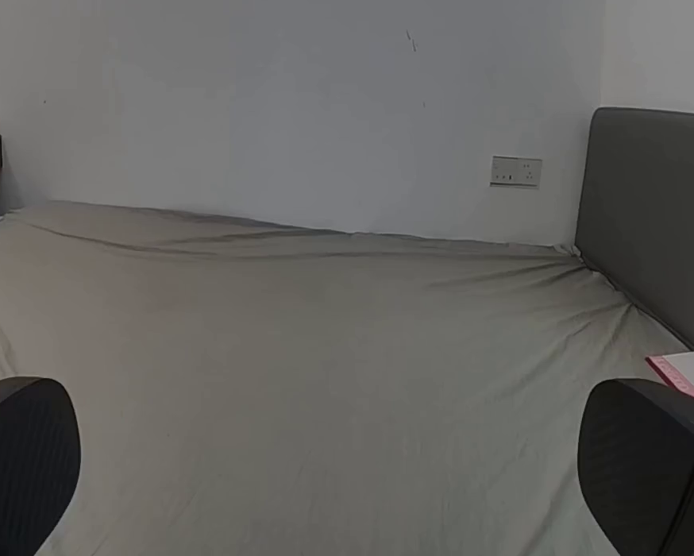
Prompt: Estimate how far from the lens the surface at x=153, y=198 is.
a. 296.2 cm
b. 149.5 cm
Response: b. 149.5 cm

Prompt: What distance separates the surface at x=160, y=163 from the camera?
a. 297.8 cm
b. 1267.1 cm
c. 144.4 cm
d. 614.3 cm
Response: c. 144.4 cm

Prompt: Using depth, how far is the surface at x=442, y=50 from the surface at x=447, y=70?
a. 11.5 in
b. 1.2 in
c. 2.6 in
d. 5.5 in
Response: c. 2.6 in

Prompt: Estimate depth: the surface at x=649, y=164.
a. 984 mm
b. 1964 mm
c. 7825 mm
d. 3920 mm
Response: a. 984 mm

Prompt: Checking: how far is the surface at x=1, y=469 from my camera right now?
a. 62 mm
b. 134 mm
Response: a. 62 mm

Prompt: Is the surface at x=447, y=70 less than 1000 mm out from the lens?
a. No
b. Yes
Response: a. No

